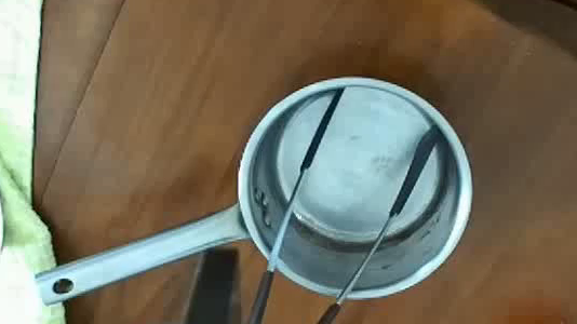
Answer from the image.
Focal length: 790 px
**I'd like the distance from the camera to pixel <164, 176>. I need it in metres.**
0.624 m

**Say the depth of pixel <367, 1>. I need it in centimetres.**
56.8 cm

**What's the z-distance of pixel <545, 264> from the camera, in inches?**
23.9 in

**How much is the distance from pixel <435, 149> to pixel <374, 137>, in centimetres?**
4.6 cm

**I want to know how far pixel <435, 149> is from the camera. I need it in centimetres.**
57.5 cm

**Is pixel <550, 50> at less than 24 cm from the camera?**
Nope

